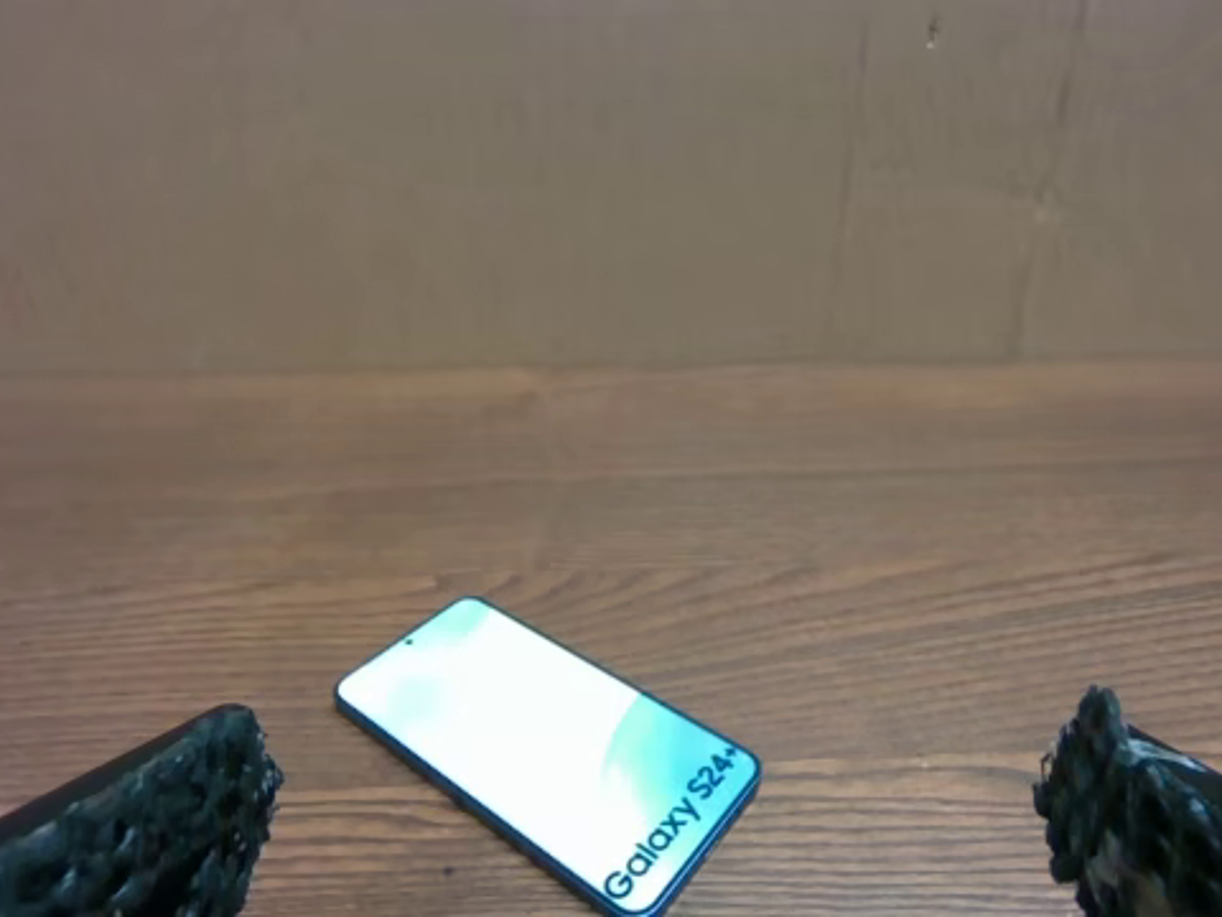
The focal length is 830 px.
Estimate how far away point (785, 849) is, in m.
0.273
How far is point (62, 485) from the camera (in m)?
0.471
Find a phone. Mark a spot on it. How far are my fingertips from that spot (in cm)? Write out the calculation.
Where the fingertips would meet: pixel (665, 752), depth ≈ 9.5 cm
Phone: pixel (584, 767), depth ≈ 29.0 cm
Ahead = object depth − fingertip depth = 29.0 − 9.5 = 19.5 cm
Right of the fingertips ≈ -3.1 cm
Down from the fingertips ≈ 7.5 cm
Total distance = √(ahead² + right² + down²) = √(19.5² + (-3.1)² + 7.5²) = 21.1 cm
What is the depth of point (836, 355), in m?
0.636
